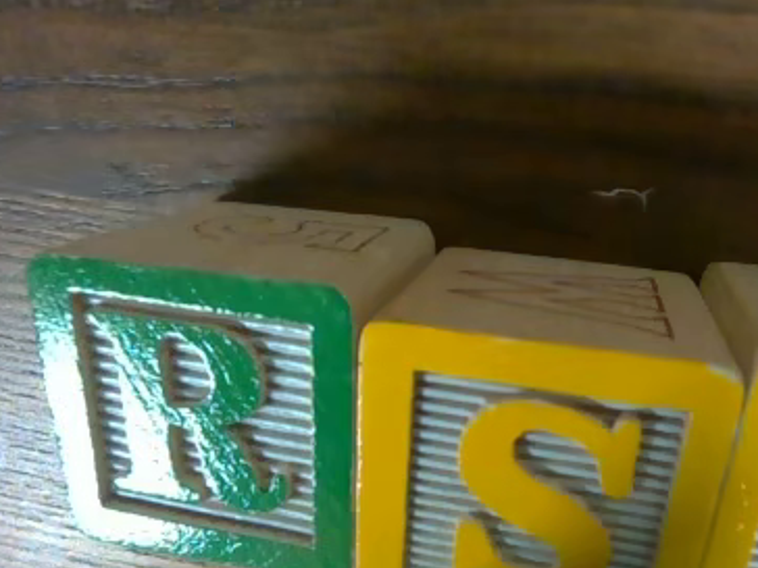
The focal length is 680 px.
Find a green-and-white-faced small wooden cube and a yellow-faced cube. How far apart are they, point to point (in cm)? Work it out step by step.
Green-and-white-faced small wooden cube: at (203, 308), depth ≈ 5.7 cm
Yellow-faced cube: at (548, 388), depth ≈ 5.4 cm
Gap across the image ≈ 3.0 cm
Depth gap = 5.7 − 5.4 = 0.3 cm
Straight-line distance = √(gap across the image² + depth gap²) = √(3.0² + 0.3²) = 3.0 cm
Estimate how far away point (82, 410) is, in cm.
6.3
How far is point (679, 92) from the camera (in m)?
0.071
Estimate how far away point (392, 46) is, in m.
0.075
